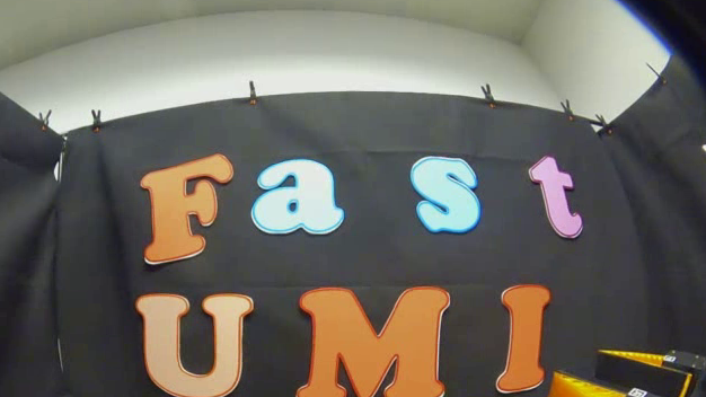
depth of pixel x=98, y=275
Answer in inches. Estimated at 33.6 in.
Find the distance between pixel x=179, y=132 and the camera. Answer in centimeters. I'd estimate 104.4 cm.
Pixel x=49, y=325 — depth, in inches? It's 27.9 in away.
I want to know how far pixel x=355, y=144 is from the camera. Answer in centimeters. Around 98.6 cm.
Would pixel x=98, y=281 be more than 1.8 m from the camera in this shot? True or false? False.
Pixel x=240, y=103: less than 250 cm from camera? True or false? True.
